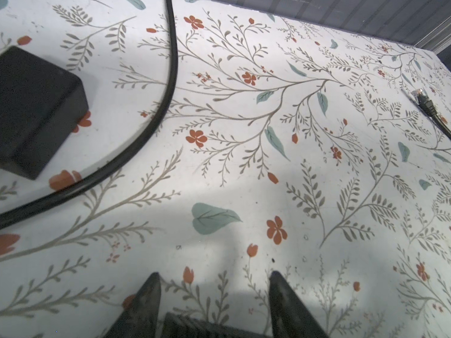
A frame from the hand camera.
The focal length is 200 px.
**gap between jaw tips and the black adapter? Tell me briefly.**
Around 11.2 cm to the black adapter.

